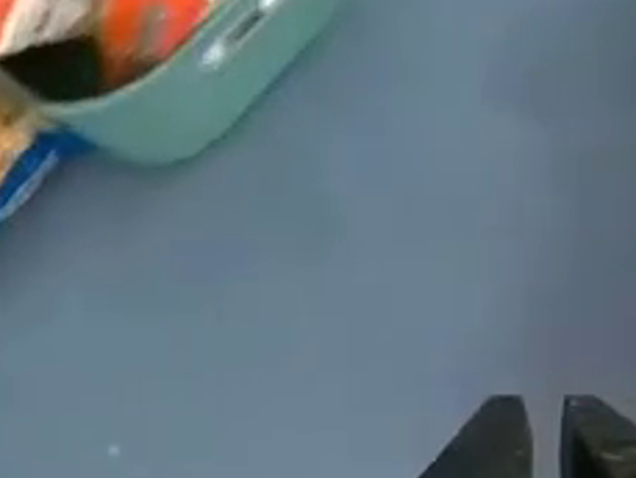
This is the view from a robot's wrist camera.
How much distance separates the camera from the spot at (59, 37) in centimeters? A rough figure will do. 31
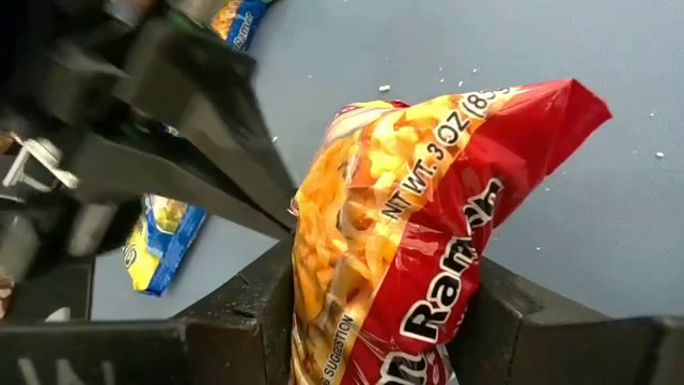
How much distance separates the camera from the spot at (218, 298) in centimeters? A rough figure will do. 7
